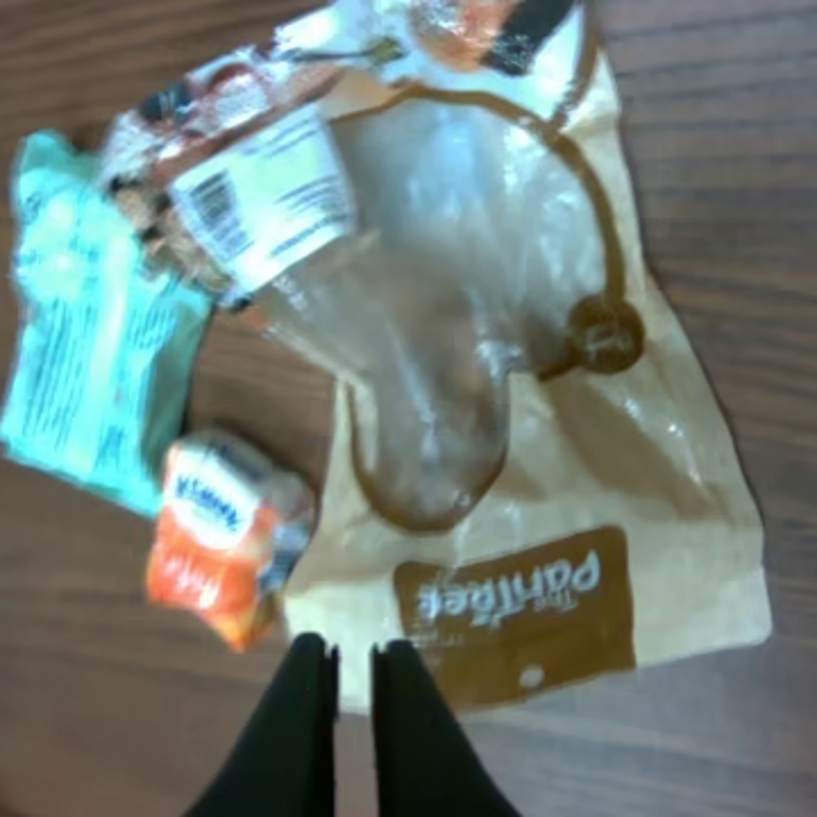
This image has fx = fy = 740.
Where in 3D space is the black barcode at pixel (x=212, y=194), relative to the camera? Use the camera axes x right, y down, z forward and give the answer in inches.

(-1.8, -2.3, 8.2)

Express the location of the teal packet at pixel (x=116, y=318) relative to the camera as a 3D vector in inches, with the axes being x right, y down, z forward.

(-3.6, -1.2, 10.2)

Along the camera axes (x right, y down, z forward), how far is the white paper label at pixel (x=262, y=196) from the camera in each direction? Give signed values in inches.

(-1.3, -2.3, 8.2)

